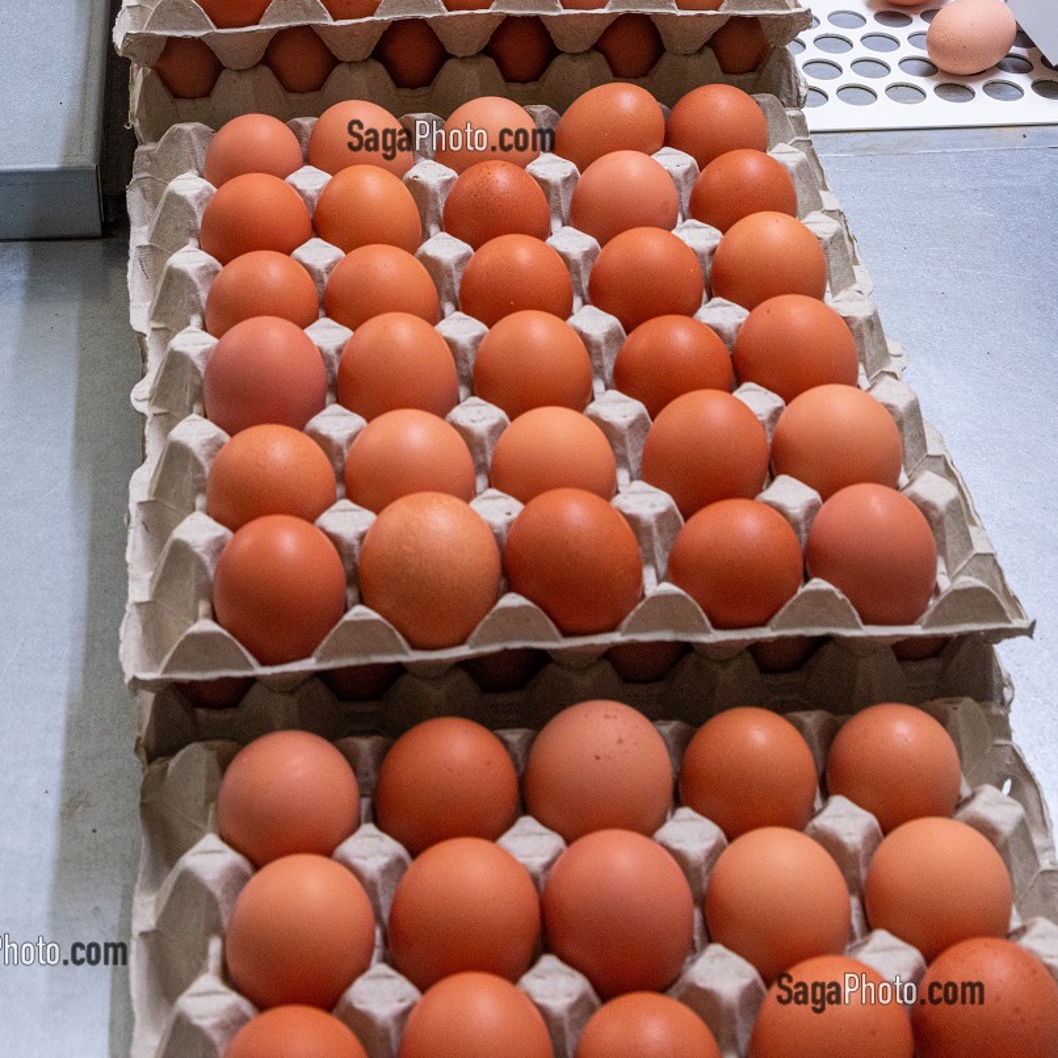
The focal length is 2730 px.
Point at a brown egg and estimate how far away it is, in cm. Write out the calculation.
Location: (618, 911)
Edge pixels: (586, 836), (654, 989)
Size in the image = √((654 − 586)² + (989 − 836)²) = 167 px
Physical size ≈ 5.1 cm
Depth = focal length × physical size / size in the image = 2730 × 5.1 / 167 = 83.4 cm
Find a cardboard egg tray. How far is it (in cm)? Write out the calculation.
Location: (650, 511)
Edge pixels: (135, 401), (952, 466)
Size in the image = √((952 − 135)² + (466 − 401)²) = 820 px
Physical size ≈ 28.3 cm
Depth = focal length × physical size / size in the image = 2730 × 28.3 / 820 = 94.2 cm
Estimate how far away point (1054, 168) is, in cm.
127.9
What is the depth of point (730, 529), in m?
0.90
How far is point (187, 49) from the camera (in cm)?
110.5
